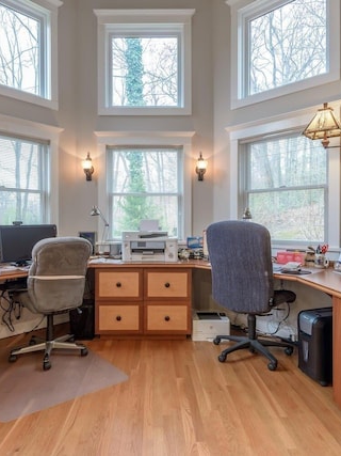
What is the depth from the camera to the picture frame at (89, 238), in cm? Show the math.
Edges: (93, 231), (93, 255)
Real size across the line of sight ~ 27.0 cm
Size in pixels = 255 - 231 = 24 px
Focal length ~ 300 px
Depth = focal length * real size / size in pixels = 300 * 27.0 / 24 = 337.5 cm
